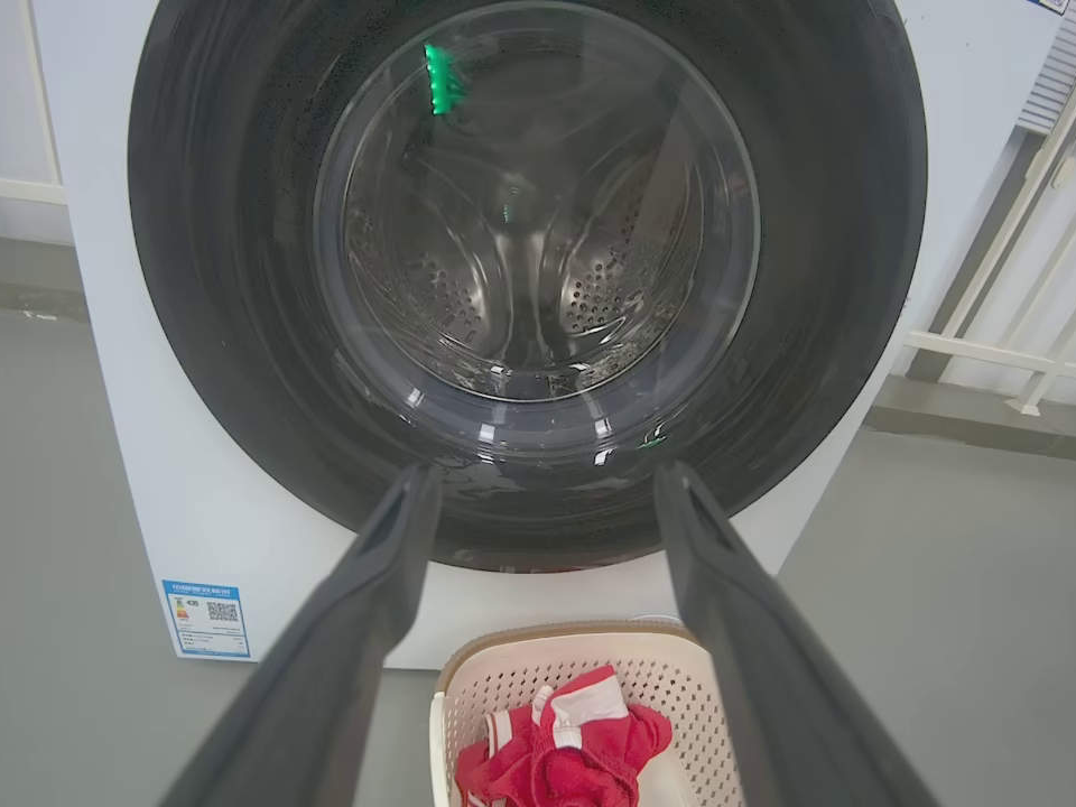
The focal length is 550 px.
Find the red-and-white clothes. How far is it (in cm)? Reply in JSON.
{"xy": [557, 757], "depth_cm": 47.4}
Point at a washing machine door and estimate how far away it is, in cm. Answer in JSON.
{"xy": [207, 281], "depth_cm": 37.3}
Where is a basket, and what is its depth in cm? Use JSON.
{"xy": [568, 638], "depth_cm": 56.1}
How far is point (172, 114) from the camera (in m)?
0.302
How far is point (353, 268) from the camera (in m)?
0.439
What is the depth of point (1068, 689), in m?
0.865
